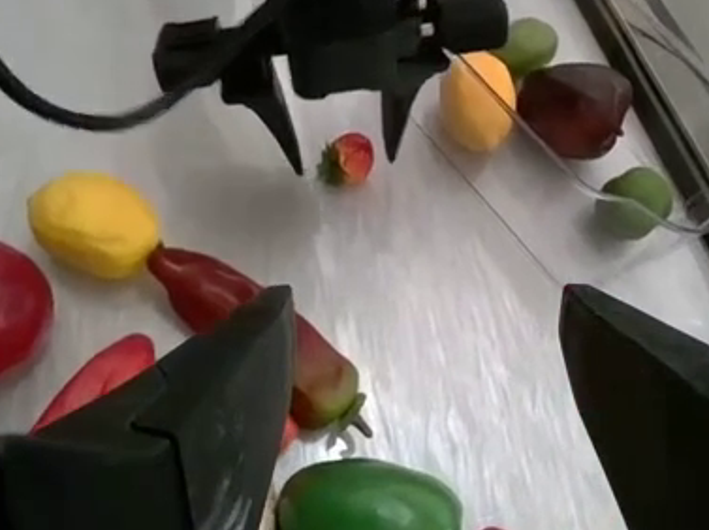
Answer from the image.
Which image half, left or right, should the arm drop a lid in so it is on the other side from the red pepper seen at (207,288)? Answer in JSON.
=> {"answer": "right"}
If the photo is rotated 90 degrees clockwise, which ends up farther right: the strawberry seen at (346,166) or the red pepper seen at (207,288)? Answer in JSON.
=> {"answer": "the strawberry"}
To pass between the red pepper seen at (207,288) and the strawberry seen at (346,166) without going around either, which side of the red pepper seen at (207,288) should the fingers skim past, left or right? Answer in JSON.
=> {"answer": "right"}
